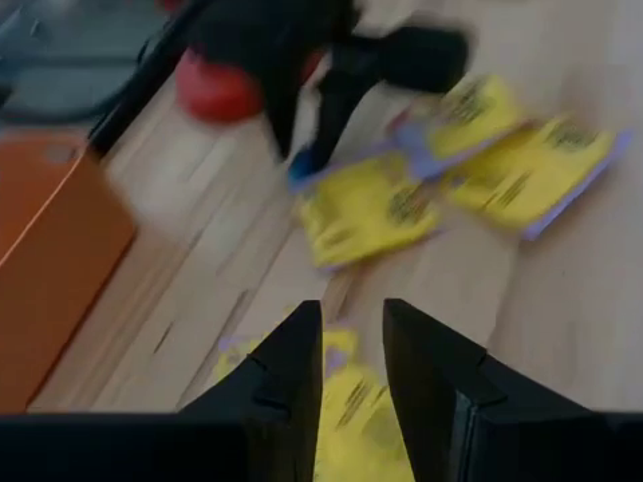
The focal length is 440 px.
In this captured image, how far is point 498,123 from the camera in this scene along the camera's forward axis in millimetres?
261

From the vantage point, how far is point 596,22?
0.995 ft

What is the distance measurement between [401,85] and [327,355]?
0.148 meters

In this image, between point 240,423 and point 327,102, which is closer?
point 240,423

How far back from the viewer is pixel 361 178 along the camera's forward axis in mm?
277

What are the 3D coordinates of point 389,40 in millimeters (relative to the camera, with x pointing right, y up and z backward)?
(35, 105, -229)

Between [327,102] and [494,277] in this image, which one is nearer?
[494,277]

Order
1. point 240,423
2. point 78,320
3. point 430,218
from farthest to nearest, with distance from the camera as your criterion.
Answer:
point 78,320 → point 430,218 → point 240,423

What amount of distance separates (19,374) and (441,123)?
12.28 inches

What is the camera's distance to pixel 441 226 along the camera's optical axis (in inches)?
9.98

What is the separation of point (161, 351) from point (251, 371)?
0.745 feet

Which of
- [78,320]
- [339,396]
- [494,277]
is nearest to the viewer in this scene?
[339,396]

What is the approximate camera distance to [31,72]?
2973mm

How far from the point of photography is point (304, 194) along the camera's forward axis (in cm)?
28.5

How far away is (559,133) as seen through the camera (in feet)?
0.805

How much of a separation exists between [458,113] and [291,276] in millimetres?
147

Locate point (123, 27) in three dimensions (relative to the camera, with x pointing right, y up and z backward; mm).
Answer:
(-1325, 1431, -2850)

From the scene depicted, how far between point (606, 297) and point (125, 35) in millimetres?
3228

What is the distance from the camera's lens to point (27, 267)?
10.12 inches

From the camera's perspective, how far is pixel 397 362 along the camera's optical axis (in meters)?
0.091

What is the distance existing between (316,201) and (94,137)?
10.81 inches

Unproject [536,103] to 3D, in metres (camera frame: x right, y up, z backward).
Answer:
(0.137, 0.088, -0.281)
